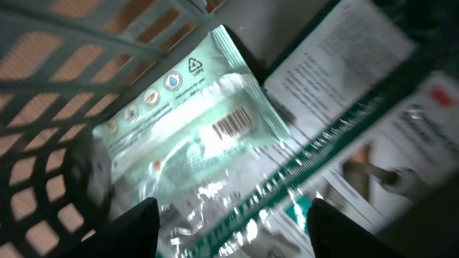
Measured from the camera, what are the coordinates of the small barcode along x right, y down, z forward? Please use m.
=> (0.002, -0.003, 0.154)
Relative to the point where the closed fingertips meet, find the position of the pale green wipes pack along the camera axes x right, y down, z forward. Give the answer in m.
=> (-0.019, -0.042, 0.062)
